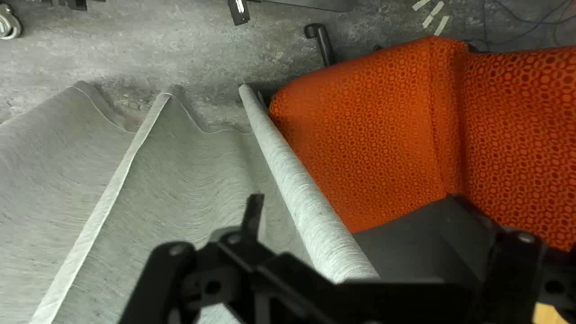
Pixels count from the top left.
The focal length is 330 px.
Depth to the spot at pixel (292, 57), please. [millimetres] A rough figure will do.
1094 millimetres.
How much farther away does the spot at pixel (508, 192) sit than the spot at pixel (385, 294) (millimetres)? A rough figure will do.
575 millimetres.
If you measured from the camera, would the spot at pixel (102, 199) or the spot at pixel (265, 299) be closer?
The spot at pixel (265, 299).
Does the spot at pixel (205, 199) appear deeper in the image than the spot at pixel (340, 30)? (Y/N)
N.
